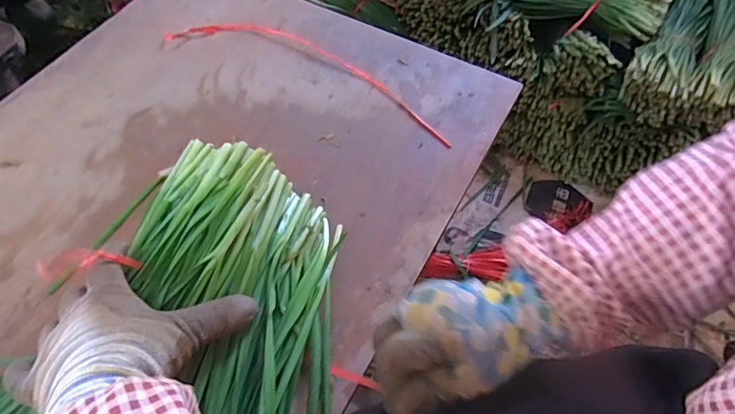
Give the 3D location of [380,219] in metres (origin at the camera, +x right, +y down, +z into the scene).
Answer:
(0.012, 0.012, 0.441)

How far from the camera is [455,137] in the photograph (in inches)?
19.28

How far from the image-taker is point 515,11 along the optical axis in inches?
32.23

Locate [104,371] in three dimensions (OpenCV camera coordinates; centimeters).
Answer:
(-14.0, 8.7, 25.4)

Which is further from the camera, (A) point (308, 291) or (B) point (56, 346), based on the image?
(A) point (308, 291)

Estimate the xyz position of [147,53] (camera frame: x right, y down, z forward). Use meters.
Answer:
(-0.247, -0.173, 0.537)

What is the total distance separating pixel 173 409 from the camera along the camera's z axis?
0.721 ft

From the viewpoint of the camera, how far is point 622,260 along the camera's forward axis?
304 millimetres

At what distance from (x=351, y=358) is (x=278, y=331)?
2.44 inches

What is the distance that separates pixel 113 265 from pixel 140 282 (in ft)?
0.076

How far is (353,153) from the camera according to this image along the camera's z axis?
47.8 cm

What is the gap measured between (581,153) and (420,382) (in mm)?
697

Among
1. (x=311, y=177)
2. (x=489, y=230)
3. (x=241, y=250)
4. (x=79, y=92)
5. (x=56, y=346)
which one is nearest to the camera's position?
(x=56, y=346)

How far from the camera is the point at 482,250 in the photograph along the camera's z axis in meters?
0.842

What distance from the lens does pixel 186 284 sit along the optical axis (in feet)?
1.069

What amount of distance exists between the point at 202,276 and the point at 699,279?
32.0 centimetres

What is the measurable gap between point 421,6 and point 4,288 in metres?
0.764

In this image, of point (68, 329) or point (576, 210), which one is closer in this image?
point (68, 329)

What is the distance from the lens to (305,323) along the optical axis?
0.372m

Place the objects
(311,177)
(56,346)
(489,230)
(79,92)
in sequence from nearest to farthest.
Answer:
(56,346) → (311,177) → (79,92) → (489,230)

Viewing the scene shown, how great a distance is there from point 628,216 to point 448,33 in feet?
2.112

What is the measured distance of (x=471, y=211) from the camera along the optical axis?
35.37 inches

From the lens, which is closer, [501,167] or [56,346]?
[56,346]
